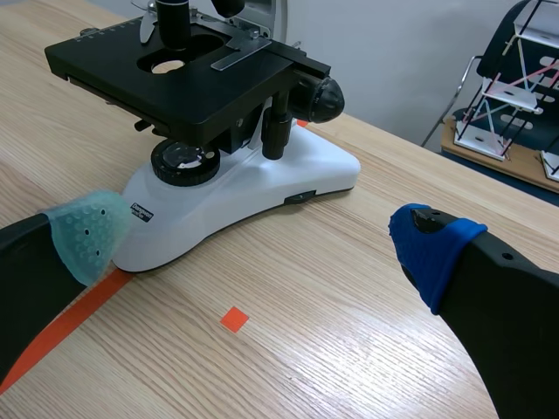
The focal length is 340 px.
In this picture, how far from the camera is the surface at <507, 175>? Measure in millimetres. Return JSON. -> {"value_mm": 1066}
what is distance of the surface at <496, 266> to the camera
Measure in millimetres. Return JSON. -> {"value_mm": 75}
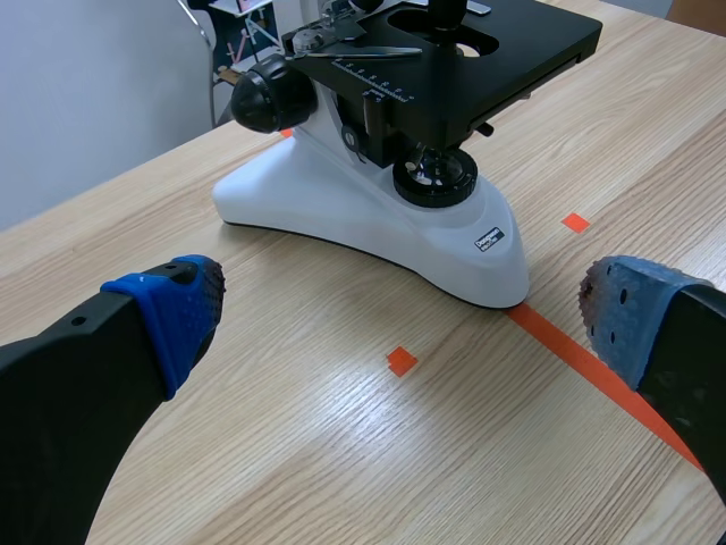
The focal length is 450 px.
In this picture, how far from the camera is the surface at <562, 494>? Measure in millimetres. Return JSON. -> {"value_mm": 274}
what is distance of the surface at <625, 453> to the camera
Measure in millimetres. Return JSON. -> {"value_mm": 285}
